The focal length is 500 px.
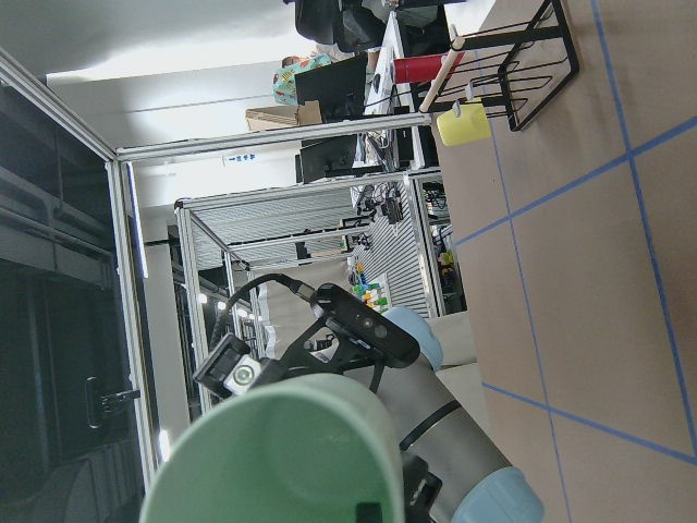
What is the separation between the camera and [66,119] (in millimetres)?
1164

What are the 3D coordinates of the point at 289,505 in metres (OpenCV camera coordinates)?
(-0.026, 0.106, 0.216)

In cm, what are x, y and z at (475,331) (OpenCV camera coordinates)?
(35.3, 20.1, 140.1)

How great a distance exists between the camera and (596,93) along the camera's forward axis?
712 millimetres

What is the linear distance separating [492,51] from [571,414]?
72.5 cm

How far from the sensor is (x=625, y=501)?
2.624 ft

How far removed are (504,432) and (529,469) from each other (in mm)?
141

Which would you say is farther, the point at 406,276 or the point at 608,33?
the point at 406,276

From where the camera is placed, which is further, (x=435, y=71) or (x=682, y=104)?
(x=435, y=71)

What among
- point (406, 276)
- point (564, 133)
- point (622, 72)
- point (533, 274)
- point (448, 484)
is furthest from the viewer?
point (406, 276)

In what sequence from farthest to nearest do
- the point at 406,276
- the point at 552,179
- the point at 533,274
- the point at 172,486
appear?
the point at 406,276 → the point at 533,274 → the point at 552,179 → the point at 172,486

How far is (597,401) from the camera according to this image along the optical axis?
83.6 centimetres

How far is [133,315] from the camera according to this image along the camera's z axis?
1392 millimetres

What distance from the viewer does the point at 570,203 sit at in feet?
2.702

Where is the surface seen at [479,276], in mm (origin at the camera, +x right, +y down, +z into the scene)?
(339, 43, 1301)

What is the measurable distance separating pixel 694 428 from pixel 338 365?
523mm

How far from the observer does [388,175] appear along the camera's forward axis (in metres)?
2.130

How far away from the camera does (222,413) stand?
187 mm

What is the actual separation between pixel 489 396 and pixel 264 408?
1.269m

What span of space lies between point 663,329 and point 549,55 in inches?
18.18

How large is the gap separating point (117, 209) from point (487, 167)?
3.284 ft

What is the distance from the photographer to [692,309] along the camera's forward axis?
0.597 metres

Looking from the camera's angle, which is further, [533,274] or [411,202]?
[411,202]
